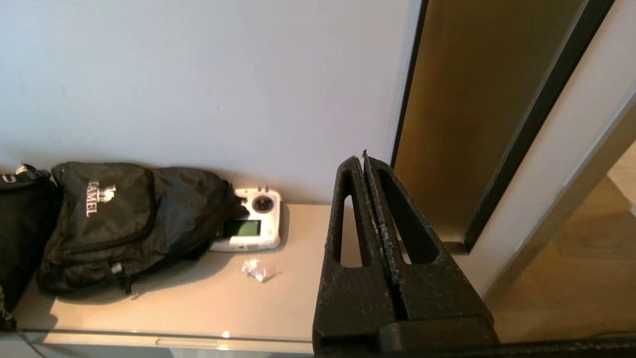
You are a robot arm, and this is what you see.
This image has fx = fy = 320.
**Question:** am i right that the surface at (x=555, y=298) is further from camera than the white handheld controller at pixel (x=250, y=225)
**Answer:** yep

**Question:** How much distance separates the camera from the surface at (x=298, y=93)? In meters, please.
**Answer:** 0.609 m

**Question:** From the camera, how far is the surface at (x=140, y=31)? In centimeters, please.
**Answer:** 53.8 cm

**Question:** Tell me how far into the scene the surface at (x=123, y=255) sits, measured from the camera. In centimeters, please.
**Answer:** 63.8 cm

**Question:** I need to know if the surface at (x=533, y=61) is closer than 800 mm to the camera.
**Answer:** yep

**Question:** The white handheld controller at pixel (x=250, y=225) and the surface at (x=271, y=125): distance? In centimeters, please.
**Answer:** 23.2 cm

